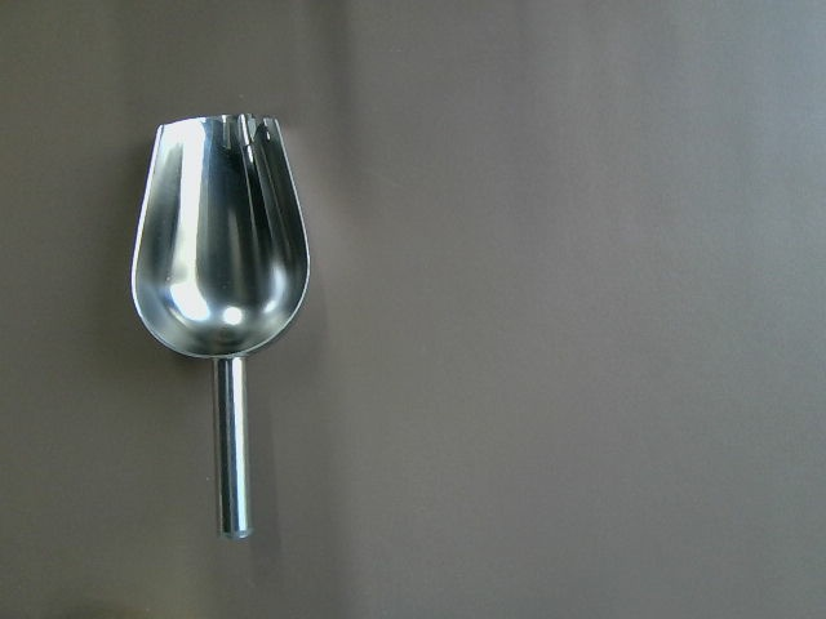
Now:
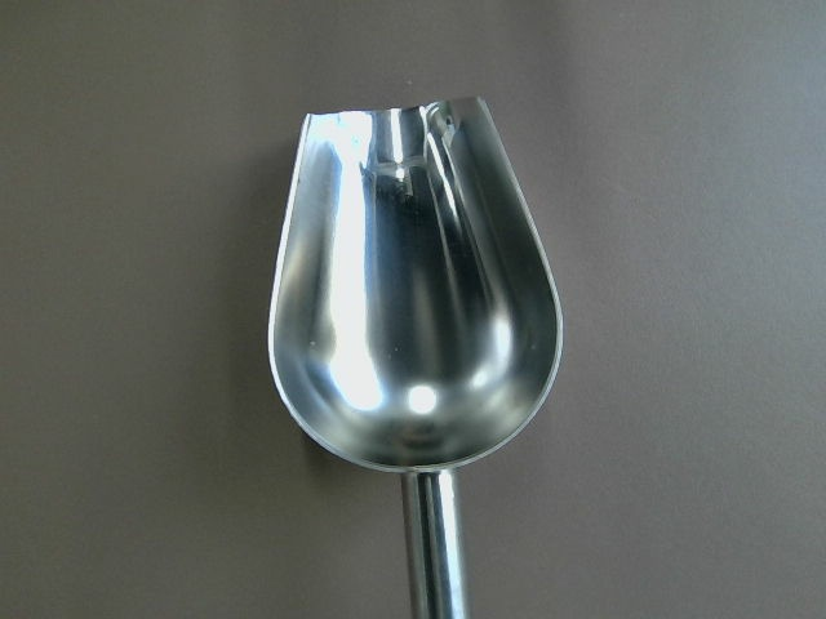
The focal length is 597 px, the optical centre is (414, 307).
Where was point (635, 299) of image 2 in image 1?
[389, 254]
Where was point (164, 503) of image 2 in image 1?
[82, 382]
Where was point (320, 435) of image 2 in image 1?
[163, 339]
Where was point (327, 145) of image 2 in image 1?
[178, 145]
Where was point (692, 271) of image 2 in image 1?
[427, 236]
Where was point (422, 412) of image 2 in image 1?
[232, 322]
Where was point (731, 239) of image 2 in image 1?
[454, 215]
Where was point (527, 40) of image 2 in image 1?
[323, 68]
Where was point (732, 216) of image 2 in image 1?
[456, 199]
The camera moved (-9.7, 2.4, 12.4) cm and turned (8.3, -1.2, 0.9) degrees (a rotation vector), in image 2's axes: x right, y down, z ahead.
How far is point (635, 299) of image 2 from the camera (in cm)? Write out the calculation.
In image 1: (389, 254)
Lens distortion: small
With the camera's turn undone = (389, 254) rotated by (-8.3, 1.2, -0.9) degrees = (401, 341)
Shift in x = 401 - 635 = -234 px
Pixels from centre = 401 - 414 = -13 px
Depth = (focal length * move right - pixels from centre * move ahead) / shift = (597 * (-9.7) - (-13) * 12.4) / (-234) = (-5790.9 - (-161.2)) / (-234) = -5629.7 / (-234) = 24.1 cm
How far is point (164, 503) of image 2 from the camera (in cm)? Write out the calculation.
In image 1: (82, 382)
Lens distortion: small
With the camera's turn undone = (82, 382) rotated by (-8.3, 1.2, -0.9) degrees = (91, 476)
Shift in x = 91 - 164 = -73 px
Pixels from centre = 91 - 414 = -323 px
Depth = (focal length * move right - pixels from centre * move ahead) / shift = (597 * (-9.7) - (-323) * 12.4) / (-73) = (-5790.9 - (-4005.2)) / (-73) = -1785.7 / (-73) = 24.5 cm
